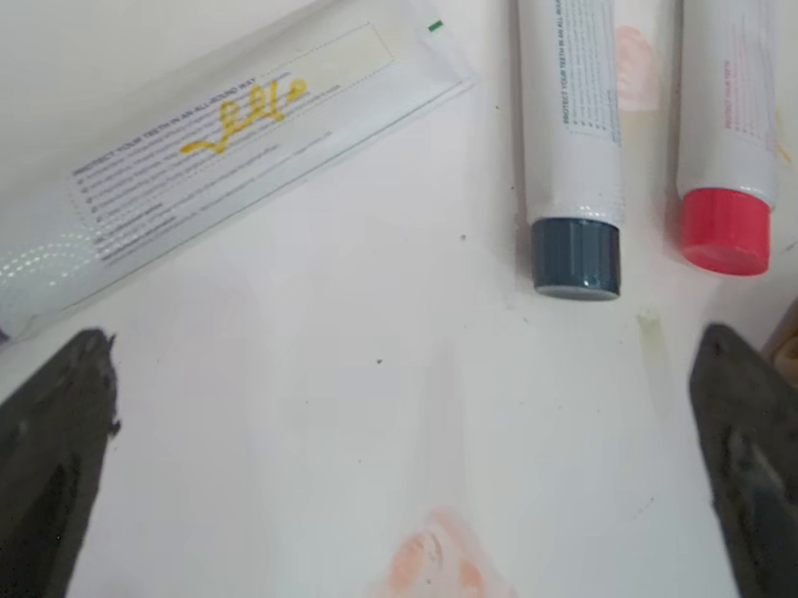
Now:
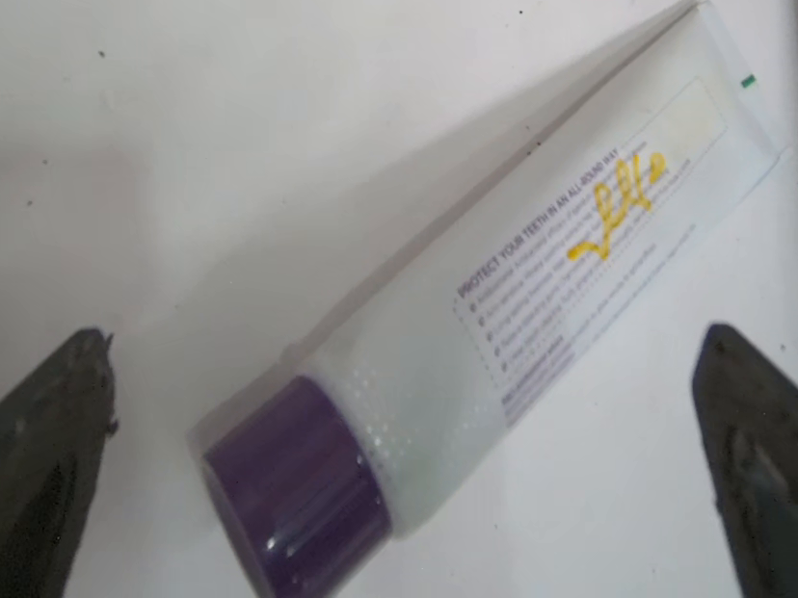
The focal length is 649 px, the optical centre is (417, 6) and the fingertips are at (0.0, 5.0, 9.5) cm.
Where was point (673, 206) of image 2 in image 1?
[309, 118]
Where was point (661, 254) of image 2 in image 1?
[286, 152]
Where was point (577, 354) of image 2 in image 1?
[181, 217]
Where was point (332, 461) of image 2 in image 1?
out of view
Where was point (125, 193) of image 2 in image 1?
out of view
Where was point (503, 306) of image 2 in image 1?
[108, 182]
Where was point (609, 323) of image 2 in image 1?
[221, 198]
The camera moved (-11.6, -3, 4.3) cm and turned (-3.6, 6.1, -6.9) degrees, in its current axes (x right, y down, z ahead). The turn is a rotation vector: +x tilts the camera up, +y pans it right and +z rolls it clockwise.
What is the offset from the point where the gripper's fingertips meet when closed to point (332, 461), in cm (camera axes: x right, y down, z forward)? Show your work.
Match in image 1: out of view, so can't triangulate
Estimated depth ≈ 10.4 cm
Right of the camera ≈ -1.4 cm
Down from the camera ≈ 6.9 cm
Offset = (right, down, depth) - fingertips = (-1.4, 6.9, 10.4) - (0.0, 5.0, 9.5) = (-1.4, 1.9, 0.9) cm
Is that point where the fingertips would close? no
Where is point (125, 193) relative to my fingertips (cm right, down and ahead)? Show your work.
Match in image 1: out of view, so can't triangulate
Estimated depth ≈ 11.9 cm
Right of the camera ≈ -5.3 cm
Down from the camera ≈ 3.2 cm
Offset = (right, down, depth) - fingertips = (-5.3, 3.2, 11.9) - (0.0, 5.0, 9.5) = (-5.3, -1.8, 2.4) cm
Is that point where the fingertips would close? no
